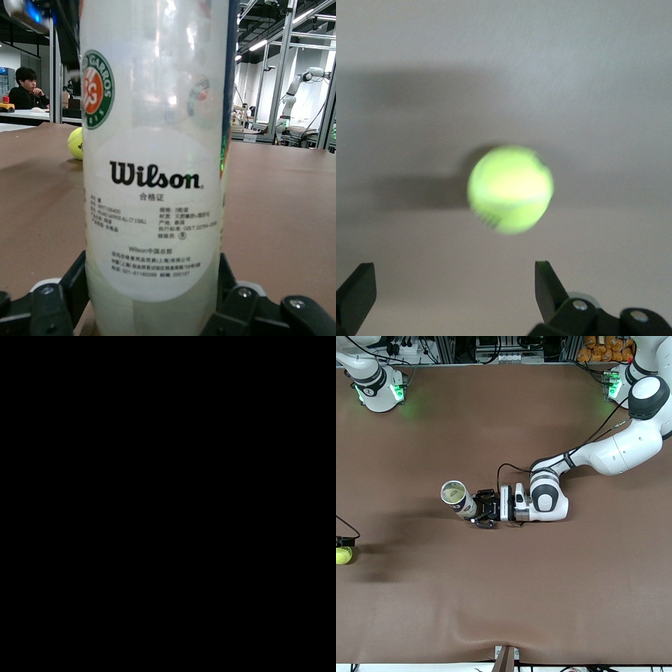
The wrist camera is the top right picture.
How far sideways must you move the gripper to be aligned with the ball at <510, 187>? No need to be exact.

About 4 cm to the right, I think.

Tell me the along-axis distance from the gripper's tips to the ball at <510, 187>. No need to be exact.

4 cm or so.

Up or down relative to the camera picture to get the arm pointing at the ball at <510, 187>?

Up, as the camera sees it.

